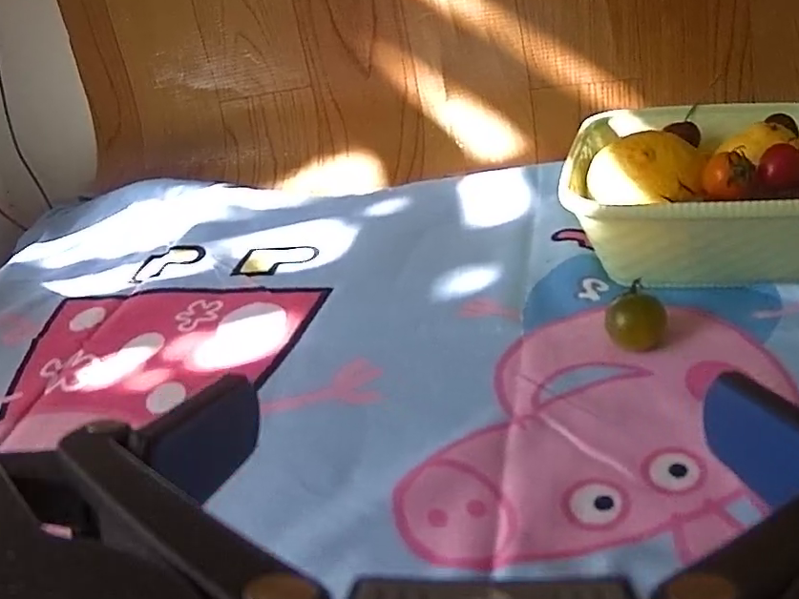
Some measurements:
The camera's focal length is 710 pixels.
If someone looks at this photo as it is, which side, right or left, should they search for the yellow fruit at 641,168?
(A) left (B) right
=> (B) right
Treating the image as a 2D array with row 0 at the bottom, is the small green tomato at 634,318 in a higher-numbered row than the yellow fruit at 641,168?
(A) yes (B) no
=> (B) no
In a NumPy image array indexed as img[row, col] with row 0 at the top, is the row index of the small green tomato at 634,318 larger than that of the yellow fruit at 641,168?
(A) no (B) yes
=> (B) yes
